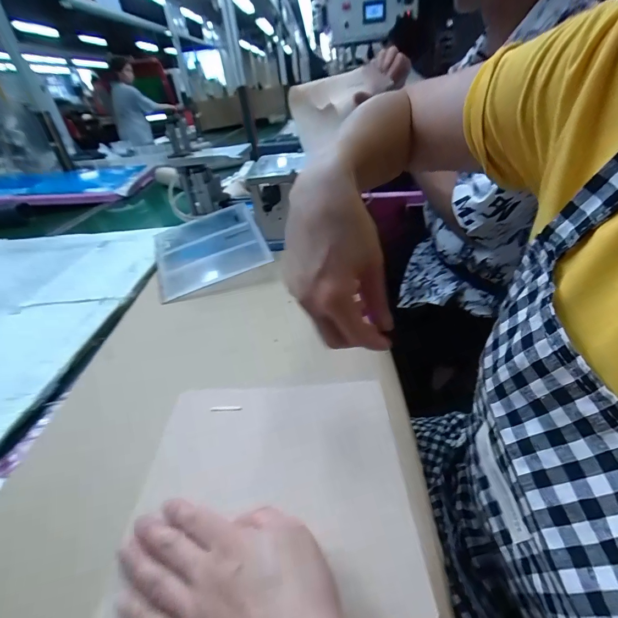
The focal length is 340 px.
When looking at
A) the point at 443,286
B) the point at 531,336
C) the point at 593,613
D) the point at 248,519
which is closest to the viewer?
the point at 593,613

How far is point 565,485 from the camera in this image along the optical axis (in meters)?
0.167

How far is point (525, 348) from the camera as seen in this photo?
0.626ft

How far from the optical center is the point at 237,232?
0.625 m

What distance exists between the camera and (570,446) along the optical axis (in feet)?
0.562

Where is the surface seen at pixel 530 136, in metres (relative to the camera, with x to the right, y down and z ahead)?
(0.153, -0.119, 0.234)

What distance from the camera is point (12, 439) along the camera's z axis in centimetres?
33.7

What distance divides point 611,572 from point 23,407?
489mm

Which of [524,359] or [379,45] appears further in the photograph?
[379,45]

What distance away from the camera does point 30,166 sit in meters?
1.722

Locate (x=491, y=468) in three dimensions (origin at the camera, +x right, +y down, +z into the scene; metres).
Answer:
(0.120, 0.105, 0.222)

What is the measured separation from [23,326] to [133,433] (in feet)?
0.930

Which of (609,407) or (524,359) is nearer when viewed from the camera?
(609,407)

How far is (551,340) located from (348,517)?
0.614 feet

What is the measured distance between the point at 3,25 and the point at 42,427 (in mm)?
2030

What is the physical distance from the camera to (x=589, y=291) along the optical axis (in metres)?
0.177

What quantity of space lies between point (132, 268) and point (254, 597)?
585 mm

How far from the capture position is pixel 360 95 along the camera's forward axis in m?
0.548

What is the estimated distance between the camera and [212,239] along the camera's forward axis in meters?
0.625

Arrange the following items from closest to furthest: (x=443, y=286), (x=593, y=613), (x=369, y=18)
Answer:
(x=593, y=613) → (x=443, y=286) → (x=369, y=18)

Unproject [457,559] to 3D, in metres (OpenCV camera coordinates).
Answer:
(0.147, 0.249, 0.335)

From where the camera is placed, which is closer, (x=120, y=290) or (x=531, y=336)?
(x=531, y=336)

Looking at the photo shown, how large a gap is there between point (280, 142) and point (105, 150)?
1.184 meters
